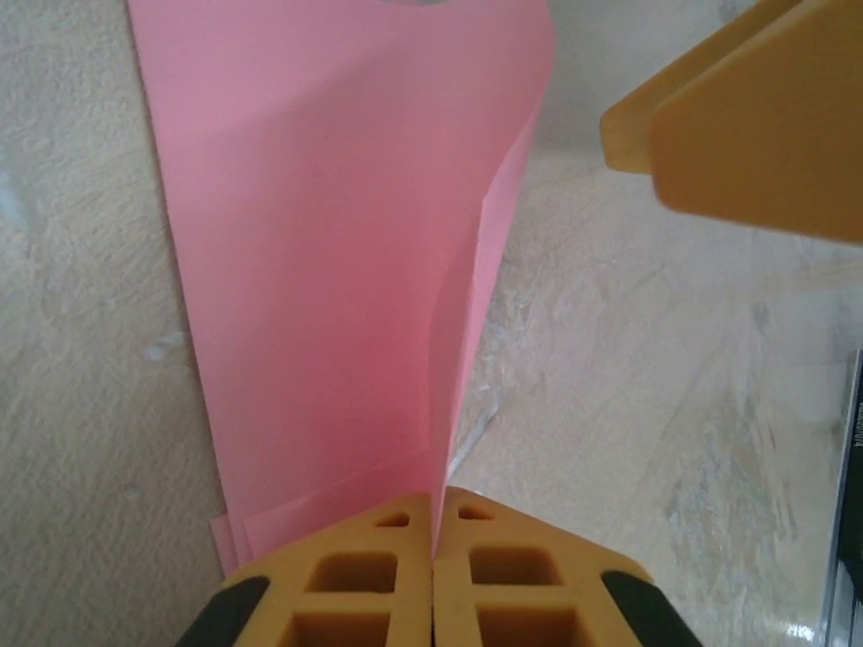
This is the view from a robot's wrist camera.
How far do the fingertips need to slide left or right to match up with the pink paper seen at <343, 140>, in metres? Positive means right. -0.019
Distance from the jaw tips to the pink paper seen at <343, 140> along the approach axis, in metres? 0.051
Vertically, in the gripper's view, how far is the pink paper seen at <343, 140> from the jaws' center line, in metres? Count down as positive. -0.057
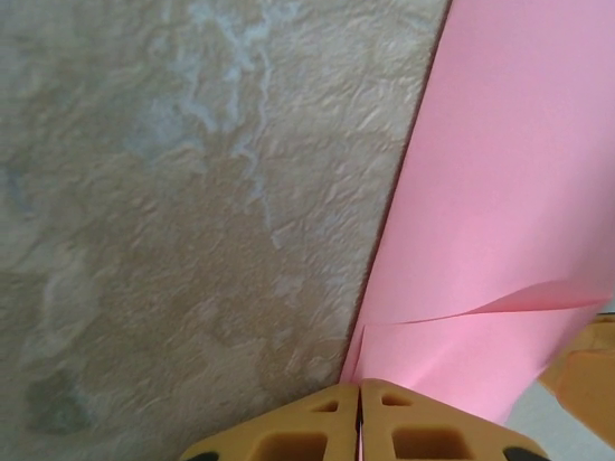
How far do the fingertips need to slide left or right to match up with the pink paper seen at <563, 75>, in metres? Positive means right. +0.048
Distance from the jaw tips to the pink paper seen at <563, 75> along the approach axis, in metres? 0.039
Vertically, in the gripper's view, how far is the pink paper seen at <563, 75> from the jaws' center line, in metres? Count down as positive. -0.062
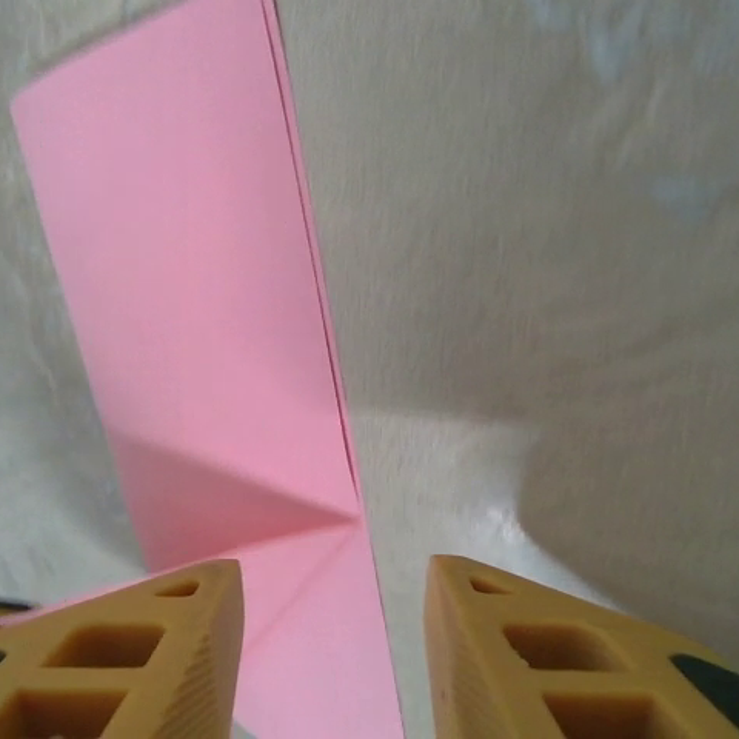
How far do the fingertips need to slide left or right to match up with the pink paper seen at <159, 137>, in metres? Count right as positive. -0.038
Distance from the jaw tips to the pink paper seen at <159, 137> along the approach axis, in metres? 0.067
Vertically, in the gripper's view, how far is the pink paper seen at <159, 137> from the jaws' center line, in metres? Count down as positive. -0.058
